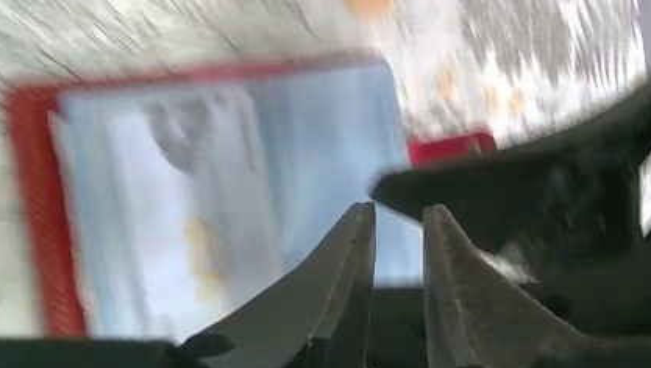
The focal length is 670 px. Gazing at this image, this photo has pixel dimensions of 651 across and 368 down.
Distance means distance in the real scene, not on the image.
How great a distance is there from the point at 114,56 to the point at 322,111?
8.5 cm

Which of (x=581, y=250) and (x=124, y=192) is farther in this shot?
(x=581, y=250)

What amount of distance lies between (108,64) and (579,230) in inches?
6.49

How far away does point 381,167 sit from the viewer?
0.29 m

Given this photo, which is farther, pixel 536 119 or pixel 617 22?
pixel 617 22

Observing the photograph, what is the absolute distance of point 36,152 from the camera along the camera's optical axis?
194 millimetres

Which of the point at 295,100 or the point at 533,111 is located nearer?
the point at 295,100

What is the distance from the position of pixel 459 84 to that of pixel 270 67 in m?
0.13

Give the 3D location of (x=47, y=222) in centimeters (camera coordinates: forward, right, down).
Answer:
(19.6, -7.6, 1.0)

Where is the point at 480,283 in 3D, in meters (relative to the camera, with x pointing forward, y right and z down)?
(0.097, 0.023, 0.014)

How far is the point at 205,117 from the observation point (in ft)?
0.73

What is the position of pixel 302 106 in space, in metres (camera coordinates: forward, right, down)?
(0.262, -0.008, -0.030)

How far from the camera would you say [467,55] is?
1.164ft

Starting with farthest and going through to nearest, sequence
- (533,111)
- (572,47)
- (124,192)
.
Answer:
(572,47) > (533,111) > (124,192)

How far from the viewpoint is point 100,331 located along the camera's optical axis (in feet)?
0.66

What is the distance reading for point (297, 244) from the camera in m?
0.26

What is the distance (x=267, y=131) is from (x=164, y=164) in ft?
0.16

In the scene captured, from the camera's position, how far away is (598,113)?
0.22 meters

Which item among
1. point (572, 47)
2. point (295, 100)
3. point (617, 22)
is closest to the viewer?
point (295, 100)

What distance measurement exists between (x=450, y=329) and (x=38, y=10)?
0.16 m

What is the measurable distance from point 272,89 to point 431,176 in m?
0.07

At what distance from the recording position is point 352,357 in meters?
0.09

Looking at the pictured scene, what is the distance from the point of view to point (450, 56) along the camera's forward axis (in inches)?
13.52
